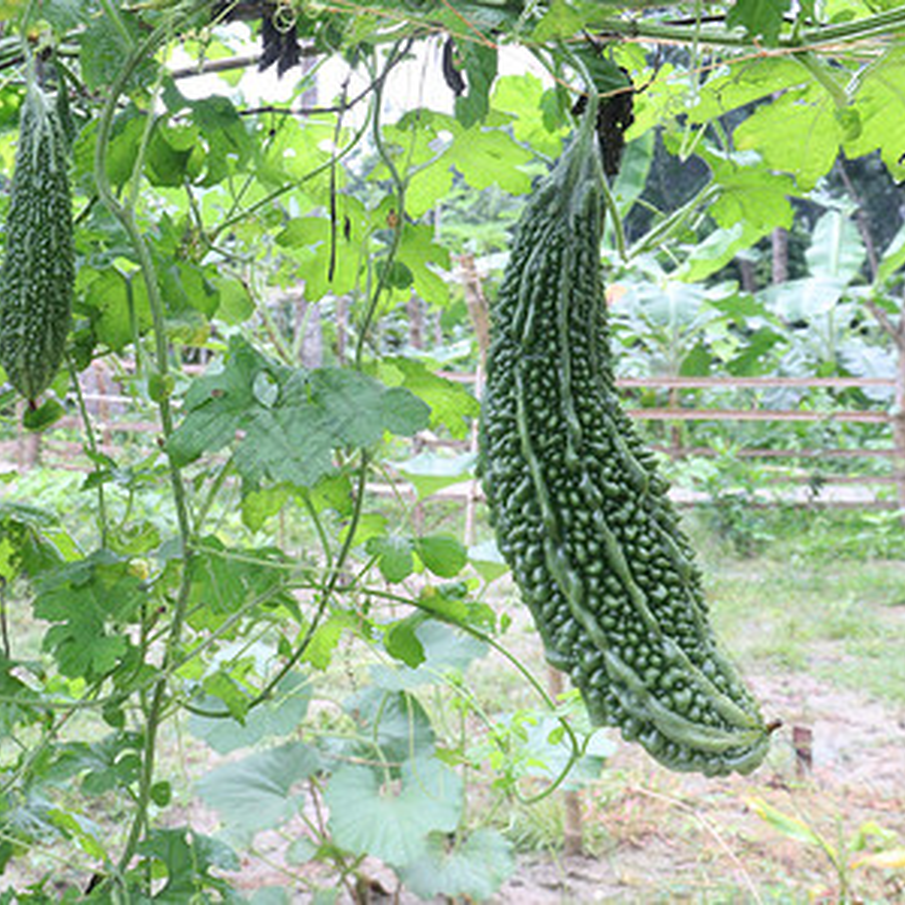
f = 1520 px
the bitter gourd at pixel (595, 496)_width:
3.0 inches.
depth to the bitter gourd at pixel (595, 496):
26.6 inches.
